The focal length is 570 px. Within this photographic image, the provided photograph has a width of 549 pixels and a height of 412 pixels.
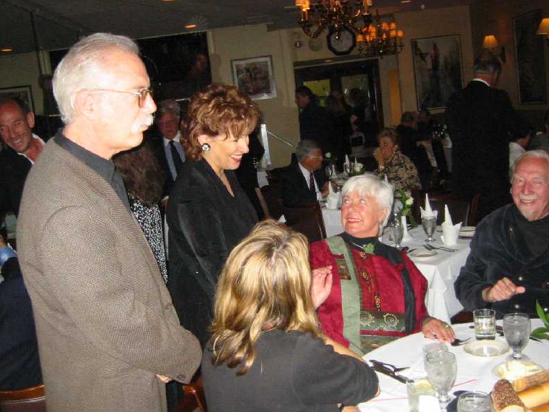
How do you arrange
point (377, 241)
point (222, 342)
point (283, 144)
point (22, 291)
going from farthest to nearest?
point (283, 144), point (377, 241), point (22, 291), point (222, 342)

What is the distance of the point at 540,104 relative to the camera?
9908mm

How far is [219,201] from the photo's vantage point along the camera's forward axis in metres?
2.24

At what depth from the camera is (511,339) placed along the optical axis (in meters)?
1.76

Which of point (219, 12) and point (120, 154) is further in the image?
point (219, 12)

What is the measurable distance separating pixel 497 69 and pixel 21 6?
18.4 feet

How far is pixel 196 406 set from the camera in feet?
4.86

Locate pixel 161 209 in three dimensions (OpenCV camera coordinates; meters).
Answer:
(-0.98, 0.03, 4.91)

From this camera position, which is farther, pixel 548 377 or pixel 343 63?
pixel 343 63

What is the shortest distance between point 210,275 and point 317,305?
1.60 ft

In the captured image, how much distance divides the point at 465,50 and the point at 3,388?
502 inches

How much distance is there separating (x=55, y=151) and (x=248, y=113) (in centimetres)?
99

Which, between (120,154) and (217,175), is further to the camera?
(120,154)

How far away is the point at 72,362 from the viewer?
1.49 meters

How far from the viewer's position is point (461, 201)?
14.0 ft

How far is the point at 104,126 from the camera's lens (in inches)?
58.5

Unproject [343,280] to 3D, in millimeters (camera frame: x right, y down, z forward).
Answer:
(285, 305, 2331)

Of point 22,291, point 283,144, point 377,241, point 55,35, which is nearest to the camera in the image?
point 22,291

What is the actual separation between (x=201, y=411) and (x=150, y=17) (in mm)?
8245

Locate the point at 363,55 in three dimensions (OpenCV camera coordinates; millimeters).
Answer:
(1971, -3320, 12515)

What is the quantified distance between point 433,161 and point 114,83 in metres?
8.24

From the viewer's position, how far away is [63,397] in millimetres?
1535

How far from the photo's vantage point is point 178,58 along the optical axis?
35.9 ft
